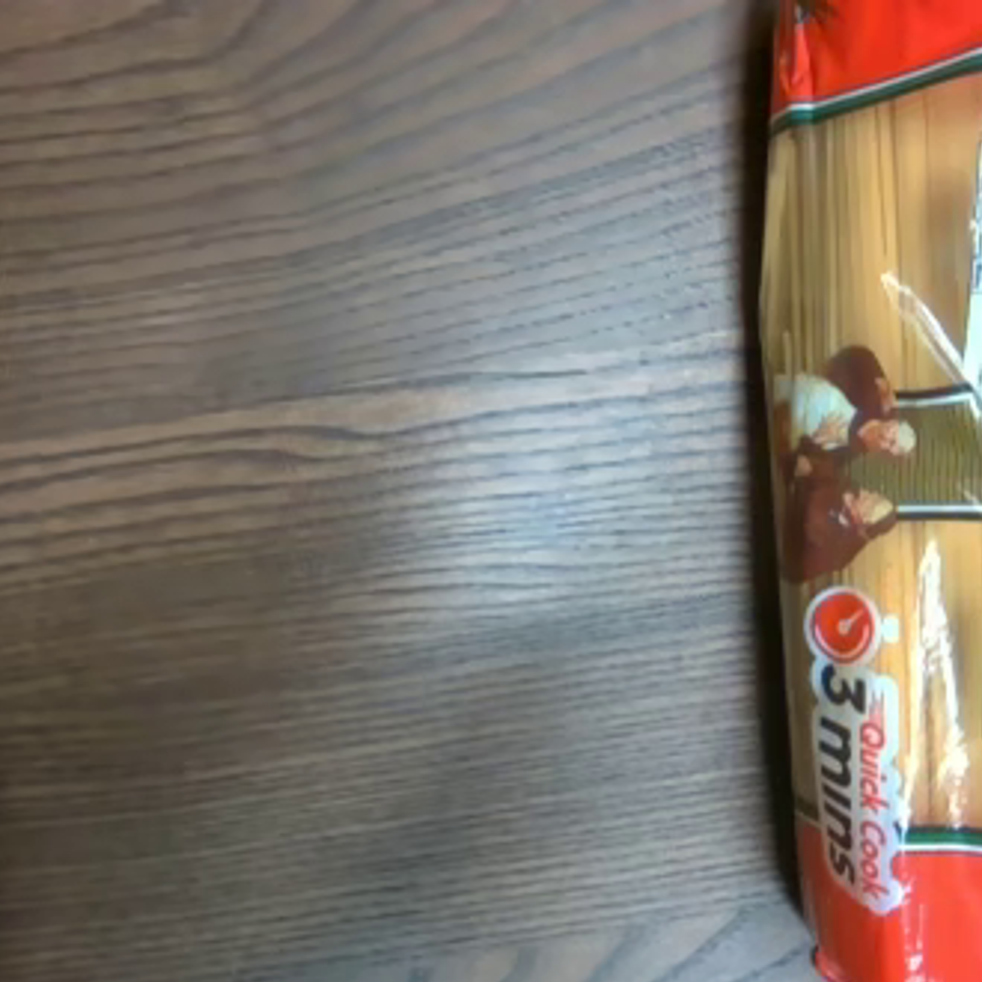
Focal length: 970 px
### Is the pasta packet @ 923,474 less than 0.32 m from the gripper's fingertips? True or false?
True

